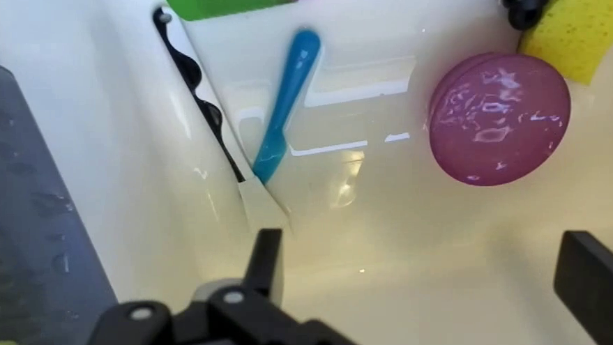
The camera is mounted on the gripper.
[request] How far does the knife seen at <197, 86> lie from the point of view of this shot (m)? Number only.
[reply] 0.436
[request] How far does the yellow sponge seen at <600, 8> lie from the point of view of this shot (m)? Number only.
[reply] 0.411
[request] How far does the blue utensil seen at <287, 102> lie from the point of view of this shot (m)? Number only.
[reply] 0.452
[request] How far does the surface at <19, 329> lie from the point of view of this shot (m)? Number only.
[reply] 0.306
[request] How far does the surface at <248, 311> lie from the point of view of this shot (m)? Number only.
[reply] 0.109
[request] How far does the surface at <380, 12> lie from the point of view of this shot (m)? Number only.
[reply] 0.420
